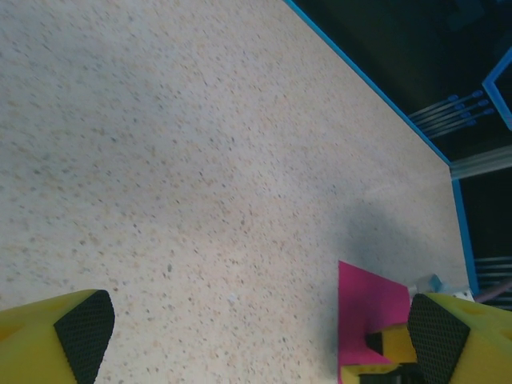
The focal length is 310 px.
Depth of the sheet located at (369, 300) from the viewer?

around 16.0 inches

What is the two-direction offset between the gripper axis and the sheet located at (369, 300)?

5.6 inches right, then 9.4 inches down

